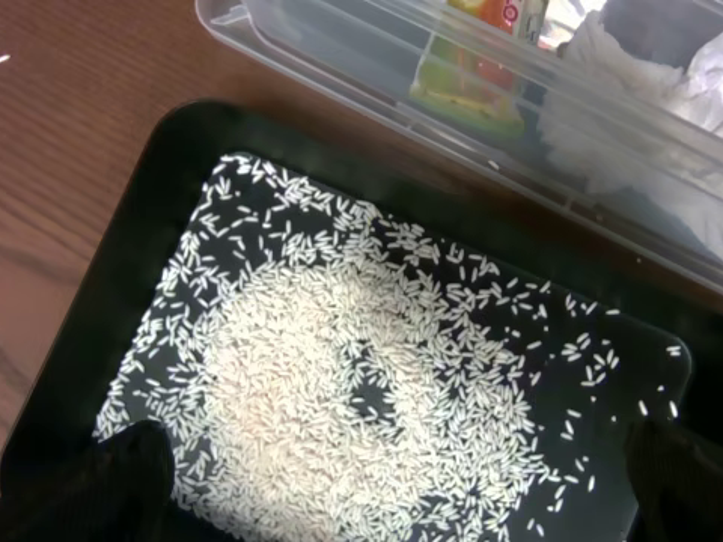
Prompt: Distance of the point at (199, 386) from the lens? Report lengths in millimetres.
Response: Roughly 234 millimetres.

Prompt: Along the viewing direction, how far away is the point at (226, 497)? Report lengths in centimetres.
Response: Roughly 23.0 centimetres.

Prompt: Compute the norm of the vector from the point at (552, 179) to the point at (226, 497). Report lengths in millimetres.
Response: Roughly 211 millimetres.

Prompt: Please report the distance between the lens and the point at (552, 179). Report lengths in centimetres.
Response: Roughly 22.2 centimetres.

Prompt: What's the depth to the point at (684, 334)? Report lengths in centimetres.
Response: Roughly 21.2 centimetres.

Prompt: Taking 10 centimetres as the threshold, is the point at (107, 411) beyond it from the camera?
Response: Yes.

